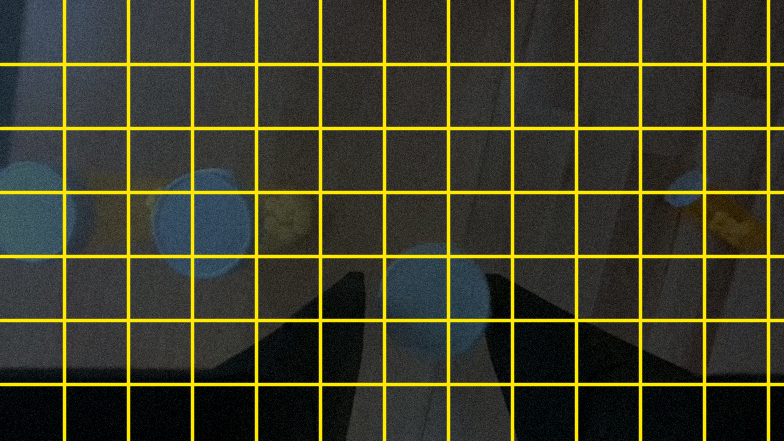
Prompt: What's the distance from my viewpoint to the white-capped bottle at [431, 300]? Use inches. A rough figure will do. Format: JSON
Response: {"value_in": 4}

